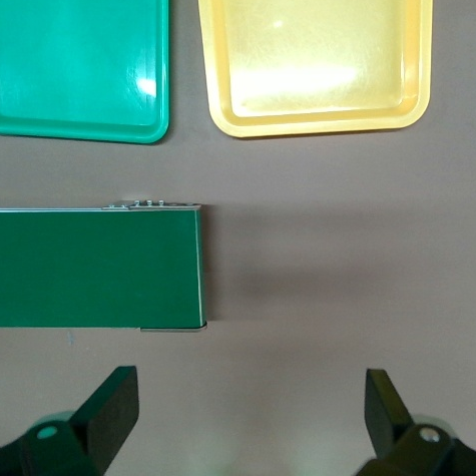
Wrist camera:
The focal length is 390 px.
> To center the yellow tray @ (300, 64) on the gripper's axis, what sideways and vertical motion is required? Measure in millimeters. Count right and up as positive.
[38, 235]
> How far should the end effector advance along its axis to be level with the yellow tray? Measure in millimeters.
342
